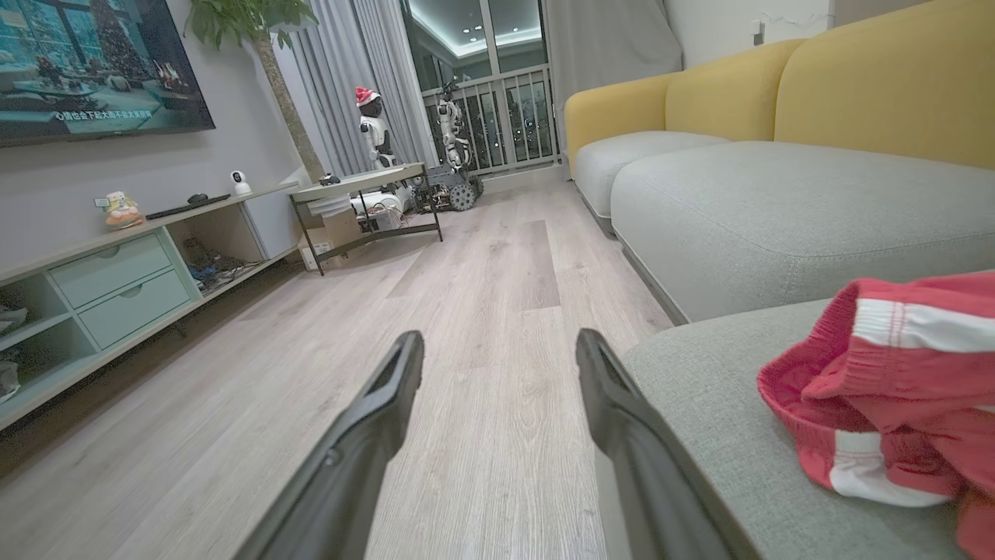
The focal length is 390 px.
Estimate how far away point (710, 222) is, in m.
0.75
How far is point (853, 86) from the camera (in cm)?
103.7
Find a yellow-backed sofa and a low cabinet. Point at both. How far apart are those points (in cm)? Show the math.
Yellow-backed sofa: at (777, 102), depth ≈ 142.7 cm
Low cabinet: at (116, 273), depth ≈ 135.9 cm
Gap in the image plane ≈ 249.4 cm
Depth gap = 142.7 - 135.9 = 6.8 cm
Distance = √(gap in the image plane² + depth gap²) = √(249.4² + 6.8²) = 249.5 cm
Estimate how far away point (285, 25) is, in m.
2.63
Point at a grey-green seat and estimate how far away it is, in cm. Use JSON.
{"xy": [722, 420], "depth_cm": 27.3}
